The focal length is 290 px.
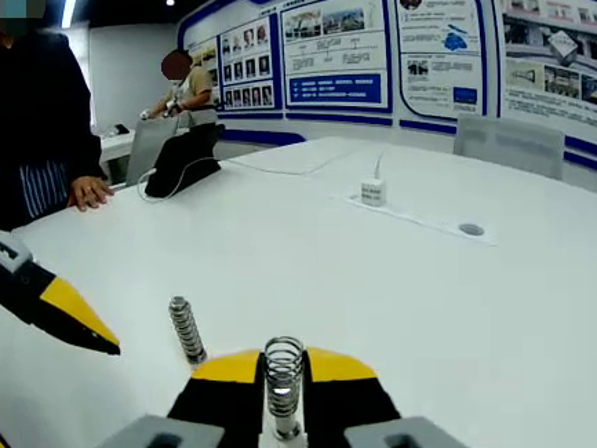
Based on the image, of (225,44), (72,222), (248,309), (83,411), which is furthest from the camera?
(225,44)

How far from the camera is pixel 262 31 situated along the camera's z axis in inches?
104.04

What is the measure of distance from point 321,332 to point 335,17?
263.9 cm

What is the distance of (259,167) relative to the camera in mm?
740

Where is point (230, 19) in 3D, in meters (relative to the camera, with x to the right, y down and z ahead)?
(-0.814, -2.535, 2.884)

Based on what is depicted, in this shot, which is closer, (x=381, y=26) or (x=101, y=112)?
(x=381, y=26)

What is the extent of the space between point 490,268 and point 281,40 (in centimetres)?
297.9

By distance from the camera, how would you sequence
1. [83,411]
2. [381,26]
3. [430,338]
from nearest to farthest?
[83,411] < [430,338] < [381,26]

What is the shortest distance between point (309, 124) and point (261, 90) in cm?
78.8

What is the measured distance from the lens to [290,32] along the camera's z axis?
242.5 cm

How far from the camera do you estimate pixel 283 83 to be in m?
2.763

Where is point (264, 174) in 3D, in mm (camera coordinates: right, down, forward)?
(-81, -118, 678)

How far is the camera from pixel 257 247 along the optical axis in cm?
35.9

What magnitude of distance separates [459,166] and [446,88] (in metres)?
1.397

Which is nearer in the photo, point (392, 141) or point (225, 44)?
point (392, 141)

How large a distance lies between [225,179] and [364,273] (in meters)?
0.454

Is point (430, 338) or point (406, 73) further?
point (406, 73)

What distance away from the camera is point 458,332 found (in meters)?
0.208

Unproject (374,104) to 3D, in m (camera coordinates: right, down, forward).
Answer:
(0.634, -0.981, 2.190)

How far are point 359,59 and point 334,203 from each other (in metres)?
2.131

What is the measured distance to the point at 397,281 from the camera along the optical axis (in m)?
0.282

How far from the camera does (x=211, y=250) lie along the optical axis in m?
0.354

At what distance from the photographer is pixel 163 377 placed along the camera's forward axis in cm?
17.8
